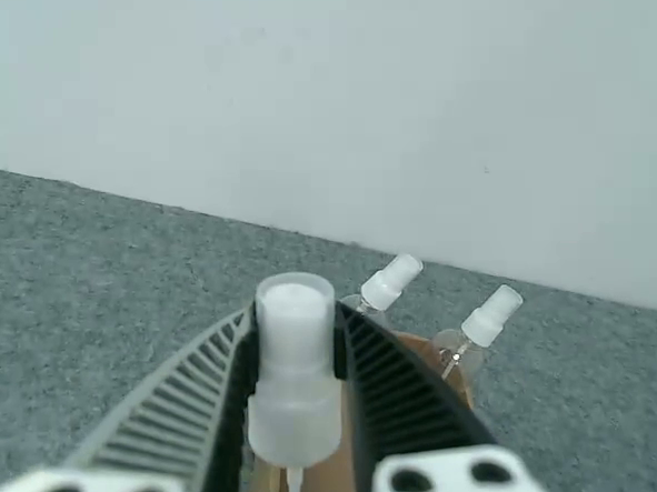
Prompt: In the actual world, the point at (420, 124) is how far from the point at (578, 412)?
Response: Roughly 11.5 in

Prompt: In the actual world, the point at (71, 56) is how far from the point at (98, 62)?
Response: Roughly 0.8 in

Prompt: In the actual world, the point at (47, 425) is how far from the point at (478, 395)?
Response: Roughly 12.4 in

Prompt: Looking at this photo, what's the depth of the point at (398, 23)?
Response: Roughly 16.3 in

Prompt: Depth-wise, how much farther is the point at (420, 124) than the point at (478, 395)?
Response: Roughly 2.5 in

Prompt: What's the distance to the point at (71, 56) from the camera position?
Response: Roughly 16.6 in

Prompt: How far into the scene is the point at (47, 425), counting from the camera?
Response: Roughly 11.5 in

